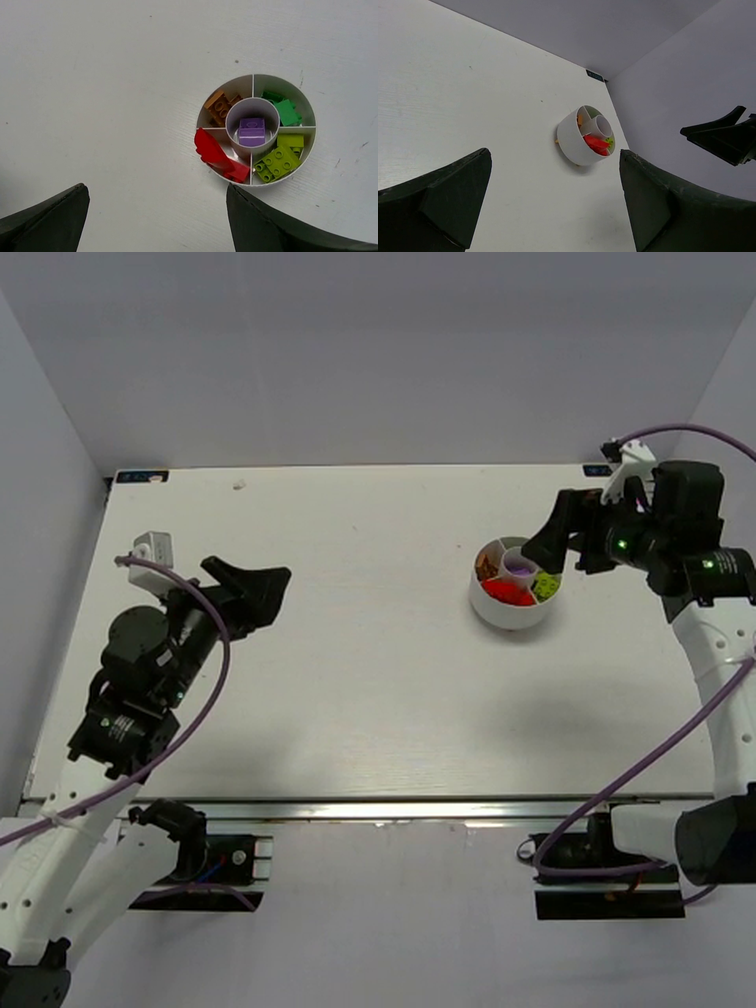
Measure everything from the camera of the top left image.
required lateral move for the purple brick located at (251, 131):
right
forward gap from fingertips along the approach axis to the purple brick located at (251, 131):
15.5 cm
